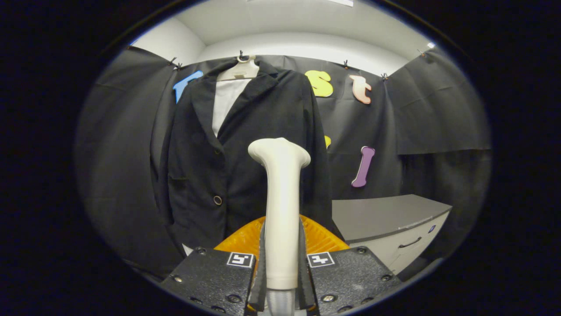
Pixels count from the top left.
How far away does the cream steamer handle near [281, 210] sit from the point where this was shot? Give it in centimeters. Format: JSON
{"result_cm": 11.2}

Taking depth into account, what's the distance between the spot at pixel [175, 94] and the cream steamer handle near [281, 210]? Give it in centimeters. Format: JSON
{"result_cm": 114.1}

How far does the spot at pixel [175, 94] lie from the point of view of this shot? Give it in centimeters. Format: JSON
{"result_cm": 67.8}

